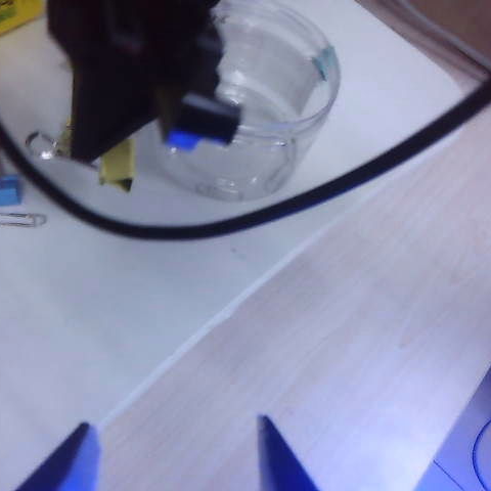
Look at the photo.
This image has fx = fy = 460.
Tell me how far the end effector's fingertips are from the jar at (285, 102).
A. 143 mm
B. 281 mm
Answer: B. 281 mm
